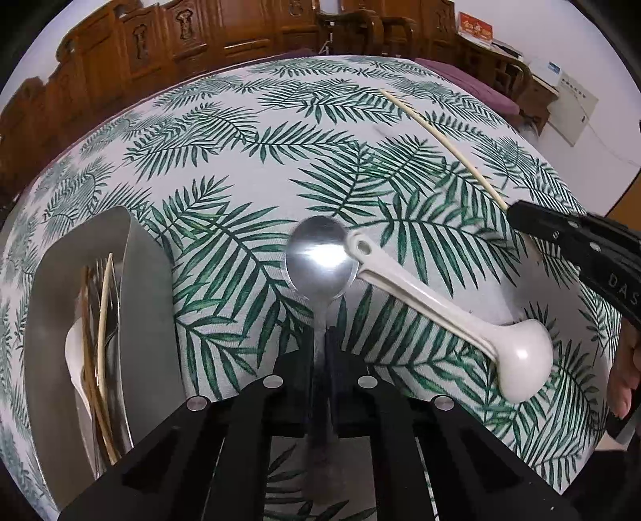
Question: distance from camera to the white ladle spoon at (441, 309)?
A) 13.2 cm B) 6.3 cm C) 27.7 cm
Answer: A

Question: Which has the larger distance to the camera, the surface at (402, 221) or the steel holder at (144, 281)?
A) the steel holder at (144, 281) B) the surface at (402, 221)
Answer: B

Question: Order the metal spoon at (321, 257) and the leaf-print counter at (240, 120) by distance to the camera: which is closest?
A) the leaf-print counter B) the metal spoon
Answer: B

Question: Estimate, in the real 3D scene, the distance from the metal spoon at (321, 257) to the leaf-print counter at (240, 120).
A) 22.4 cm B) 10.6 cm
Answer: A

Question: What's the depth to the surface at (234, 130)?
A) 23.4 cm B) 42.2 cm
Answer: A

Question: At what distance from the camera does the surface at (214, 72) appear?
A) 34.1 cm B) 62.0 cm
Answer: B

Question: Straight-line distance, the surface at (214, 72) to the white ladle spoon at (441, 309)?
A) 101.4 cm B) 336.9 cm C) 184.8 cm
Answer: A

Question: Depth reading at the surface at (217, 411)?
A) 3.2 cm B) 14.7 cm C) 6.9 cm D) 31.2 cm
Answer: C

